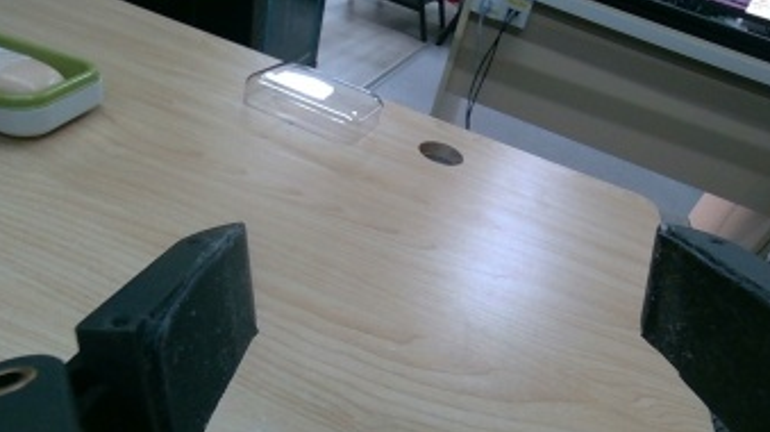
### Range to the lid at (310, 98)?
The lid at (310, 98) sits about 48.9 cm away.

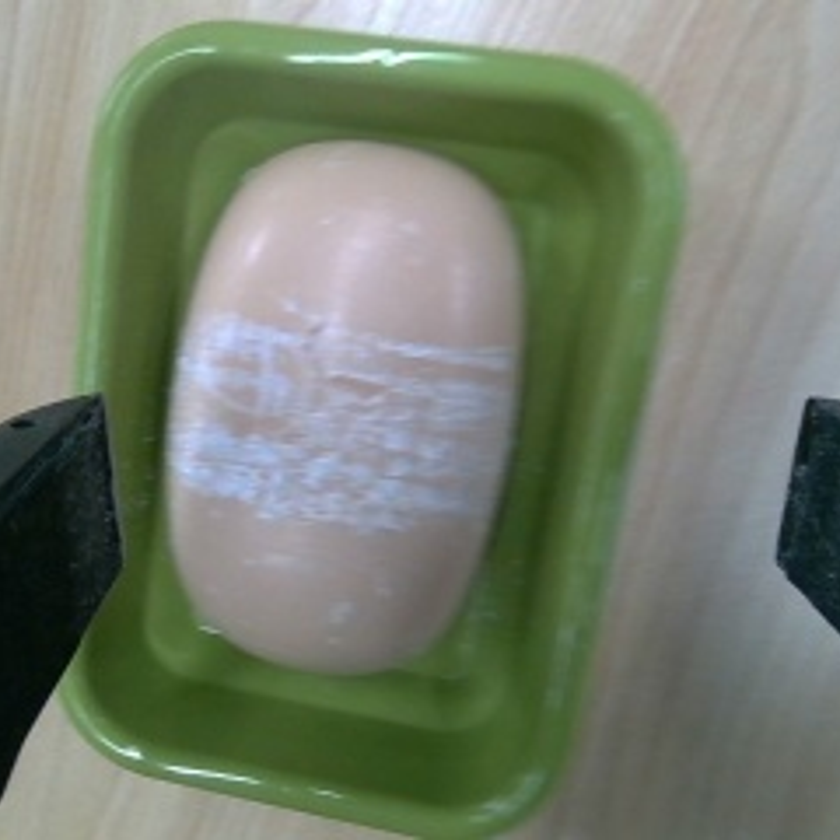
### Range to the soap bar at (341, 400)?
The soap bar at (341, 400) sits about 11.6 cm away.

